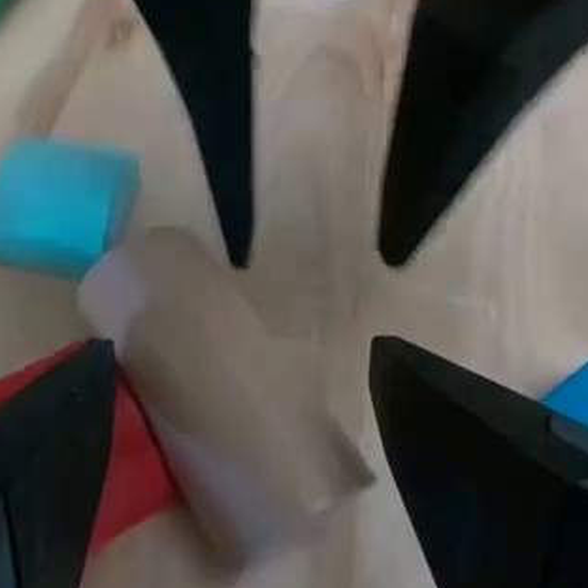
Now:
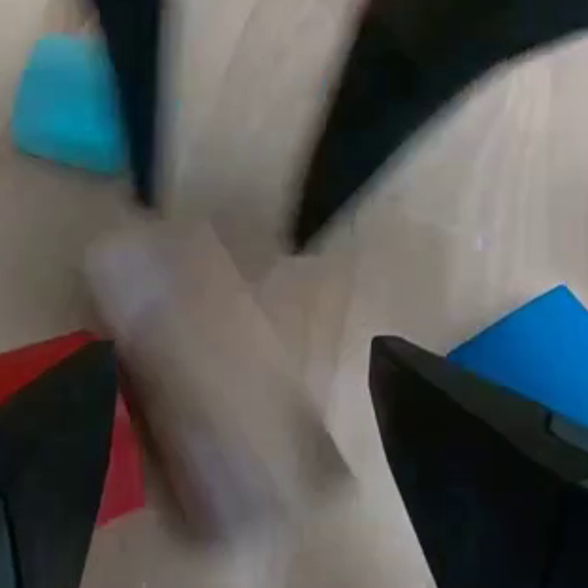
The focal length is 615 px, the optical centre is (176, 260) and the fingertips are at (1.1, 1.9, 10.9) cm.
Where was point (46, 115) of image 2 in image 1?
[20, 223]
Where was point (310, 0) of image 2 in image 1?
[291, 68]
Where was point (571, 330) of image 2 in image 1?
out of view
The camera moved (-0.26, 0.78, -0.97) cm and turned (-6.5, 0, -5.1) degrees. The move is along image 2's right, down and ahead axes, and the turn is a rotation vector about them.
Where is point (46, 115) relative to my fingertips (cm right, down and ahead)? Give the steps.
In image 1: (20, 223)
Lens distortion: small
Corrected for the turn = (20, 223) rotated by (6.5, 0, 5.1) degrees = (25, 138)
Parallax in y = 138 - 115 = 23 px
Pixels from centre = 138 - 260 = -122 px
Depth = (focal length × move down - pixels from centre × move ahead) / parallax = (615 × 0.78 - (-122) × (-0.97)) / 23 = (479.7 - 118.34) / 23 = 361.36 / 23 = 15.7 cm
Right of the camera = (x - centre x) × depth / focal length = (46 - 176) × 15.7 / 615 = -3.3 cm
Down from the camera = (y - centre y) × depth / focal length = (115 - 260) × 15.7 / 615 = -3.7 cm
From the fingertips = (right, down, depth) - fingertips = (-3.3, -3.7, 15.7) - (1.1, 1.9, 10.9) = (-4.4, -5.6, 4.8) cm
If I closed now, would that point be between the fingertips? no
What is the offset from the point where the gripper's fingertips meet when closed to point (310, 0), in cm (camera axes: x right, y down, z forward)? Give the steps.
In image 1: (291, 68)
Lens distortion: small
Corrected for the turn = (291, 68) rotated by (6.5, 0, 5.1) degrees = (316, 0)
Parallax in x = 316 - 310 = 6 px, too small to triangulate
Depth by eye ≈ 19.6 cm
Right of the camera = (x - centre x) × depth / focal length = (310 - 176) × 19.6 / 615 = 4.3 cm
Down from the camera = (y - centre y) × depth / focal length = (0 - 260) × 19.6 / 615 = -8.3 cm
From the fingertips = (right, down, depth) - fingertips = (4.3, -8.3, 19.6) - (1.1, 1.9, 10.9) = (3.2, -10.2, 8.7) cm
If I closed now, would that point be between the fingertips? no
